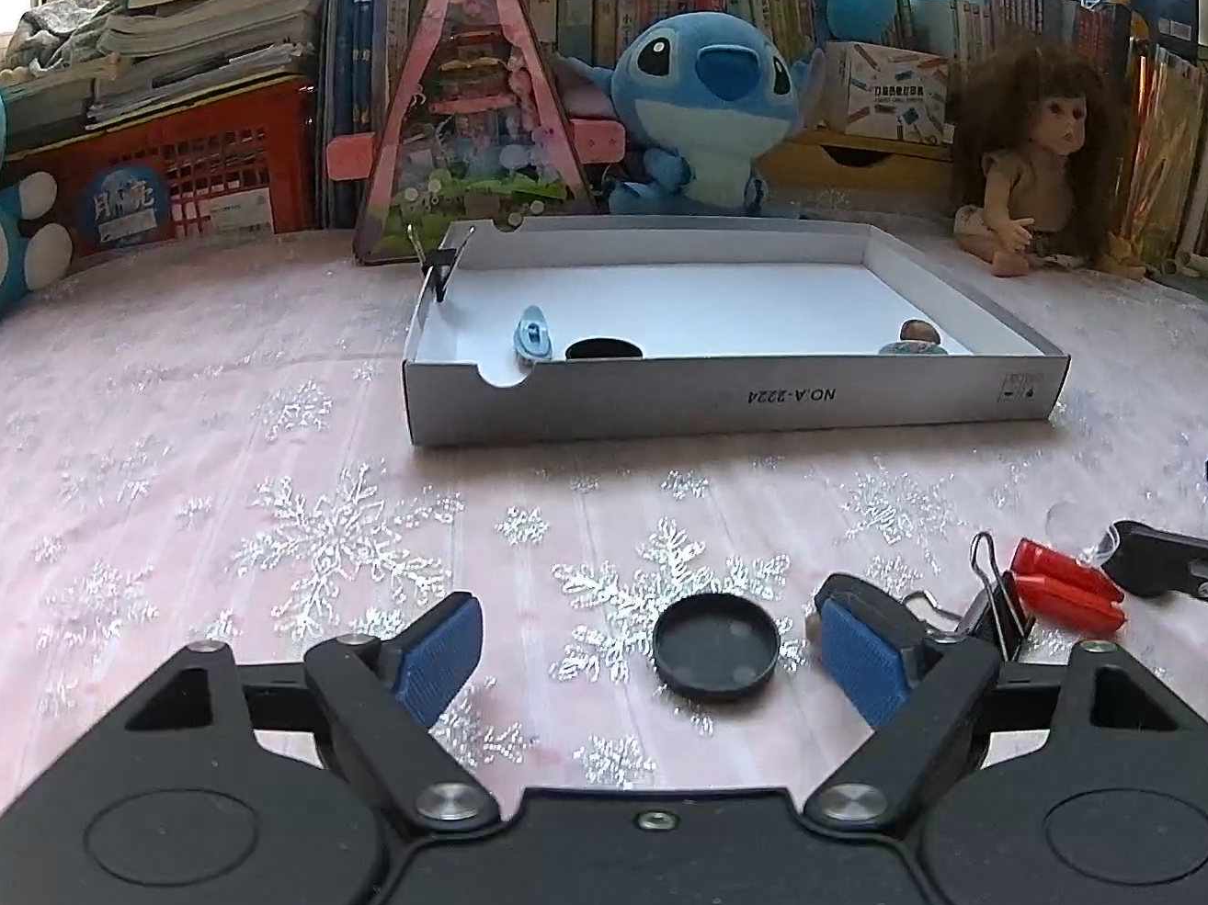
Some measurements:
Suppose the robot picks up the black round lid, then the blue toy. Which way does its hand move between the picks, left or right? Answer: left
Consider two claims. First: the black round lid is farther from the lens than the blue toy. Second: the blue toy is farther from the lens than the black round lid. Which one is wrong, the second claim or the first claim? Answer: the first claim
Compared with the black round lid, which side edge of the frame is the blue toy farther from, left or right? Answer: right
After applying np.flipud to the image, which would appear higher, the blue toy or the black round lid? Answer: the black round lid
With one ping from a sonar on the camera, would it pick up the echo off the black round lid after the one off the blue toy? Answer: no
